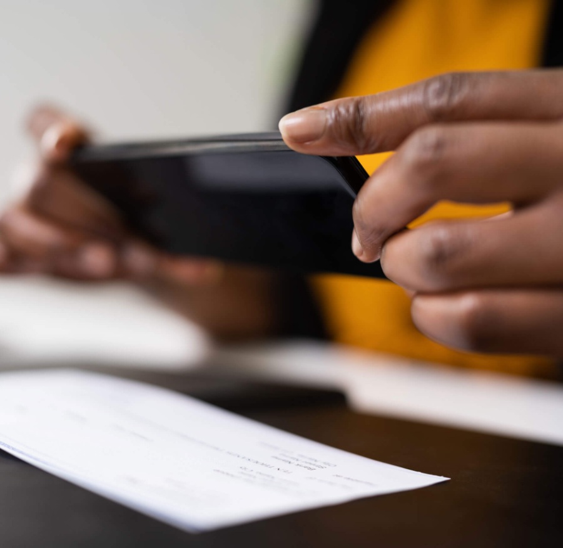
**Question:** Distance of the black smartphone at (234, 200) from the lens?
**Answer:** Approximately 36 cm.

